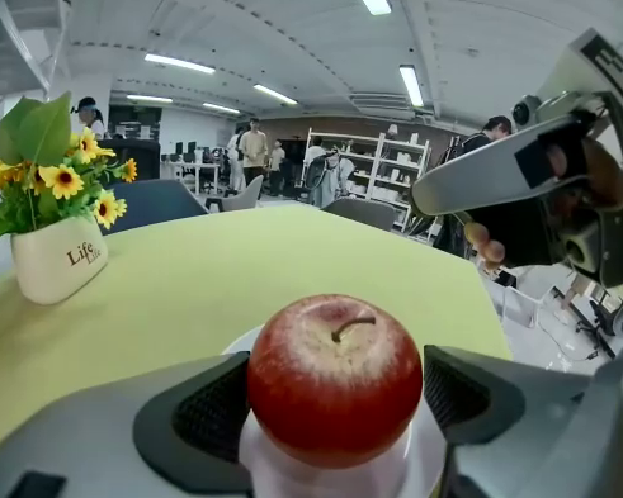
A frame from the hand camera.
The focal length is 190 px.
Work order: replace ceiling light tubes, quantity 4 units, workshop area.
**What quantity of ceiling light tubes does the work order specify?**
4 units

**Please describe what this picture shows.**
A gripper is positioned around a red apple over a white plate on a yellow-green table, with potted flowers to the left and people in a large room behind.

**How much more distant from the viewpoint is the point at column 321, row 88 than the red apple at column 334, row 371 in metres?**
Approximately 3.56 m.

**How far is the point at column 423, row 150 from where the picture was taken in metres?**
3.33 m from the camera.

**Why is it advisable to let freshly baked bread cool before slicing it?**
Cooling allows the crumb to set, so the bread slices cleanly without becoming gummy.

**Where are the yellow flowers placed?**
The yellow flowers are in a white pot with lettering on it.

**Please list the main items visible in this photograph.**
Apple, plate, potted flowers, table, chairs, shelves, people, gripper

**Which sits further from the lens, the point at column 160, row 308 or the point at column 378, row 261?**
The point at column 378, row 261, it's more distant.

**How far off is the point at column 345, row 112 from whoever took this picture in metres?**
The camera is 4.18 m from the point at column 345, row 112.

